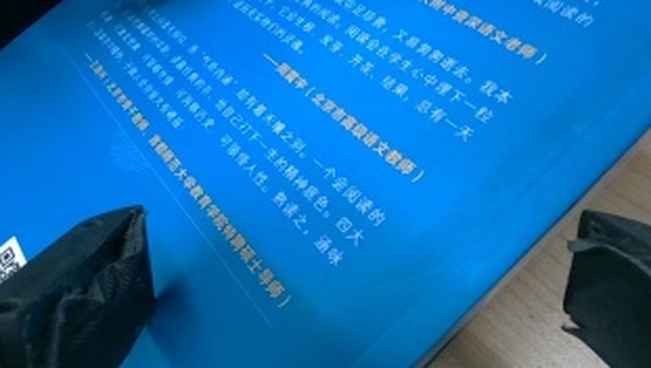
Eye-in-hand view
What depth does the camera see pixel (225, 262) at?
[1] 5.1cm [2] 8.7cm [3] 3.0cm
2
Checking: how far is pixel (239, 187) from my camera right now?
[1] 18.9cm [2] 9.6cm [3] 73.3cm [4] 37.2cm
2
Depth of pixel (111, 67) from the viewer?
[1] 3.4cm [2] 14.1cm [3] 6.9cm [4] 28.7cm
2
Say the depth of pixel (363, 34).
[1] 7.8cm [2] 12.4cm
2
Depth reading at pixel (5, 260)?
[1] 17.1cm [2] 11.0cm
2
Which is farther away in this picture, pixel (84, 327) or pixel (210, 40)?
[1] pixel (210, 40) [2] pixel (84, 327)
1
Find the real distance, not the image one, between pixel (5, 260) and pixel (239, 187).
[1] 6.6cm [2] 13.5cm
1
